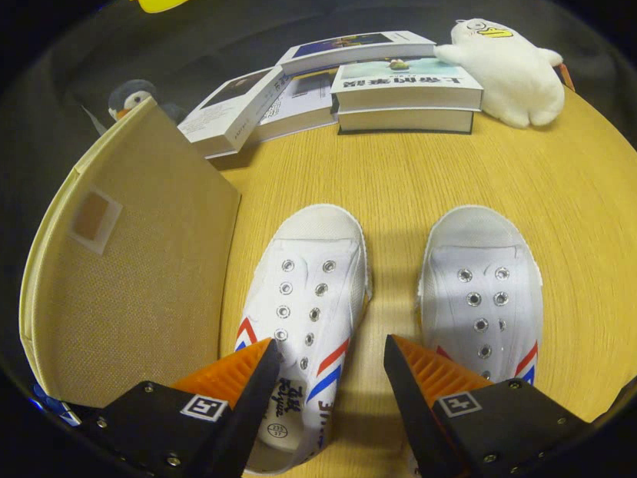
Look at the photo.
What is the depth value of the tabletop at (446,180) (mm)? 215 mm
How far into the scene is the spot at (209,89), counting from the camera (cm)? 57.8 cm
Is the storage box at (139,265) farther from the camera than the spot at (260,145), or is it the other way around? the spot at (260,145)
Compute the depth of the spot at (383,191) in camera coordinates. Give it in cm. 23.3 cm
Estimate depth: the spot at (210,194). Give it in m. 0.235 m
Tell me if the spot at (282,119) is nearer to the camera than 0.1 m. nope
